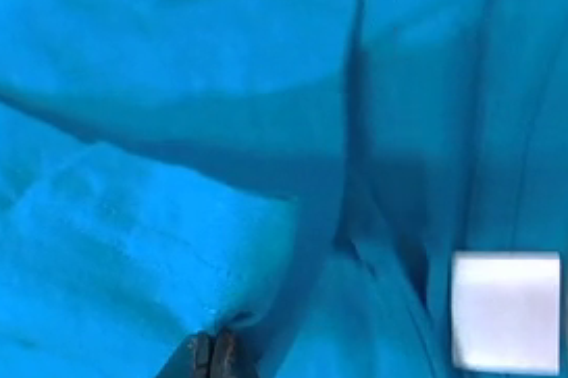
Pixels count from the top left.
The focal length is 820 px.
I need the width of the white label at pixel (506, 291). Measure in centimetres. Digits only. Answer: 2.3
